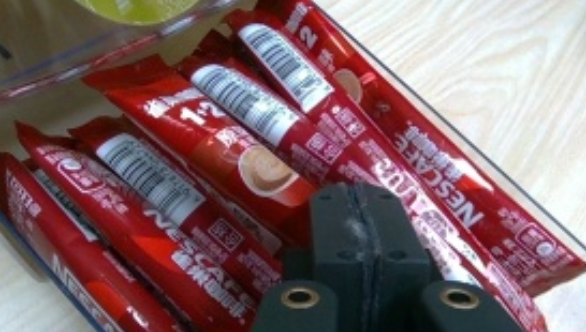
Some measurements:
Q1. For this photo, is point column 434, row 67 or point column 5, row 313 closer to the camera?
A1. Point column 5, row 313

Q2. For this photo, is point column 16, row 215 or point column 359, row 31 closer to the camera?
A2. Point column 16, row 215

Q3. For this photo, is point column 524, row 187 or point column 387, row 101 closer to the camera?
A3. Point column 387, row 101

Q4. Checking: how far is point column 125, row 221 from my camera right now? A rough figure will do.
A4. 0.12m

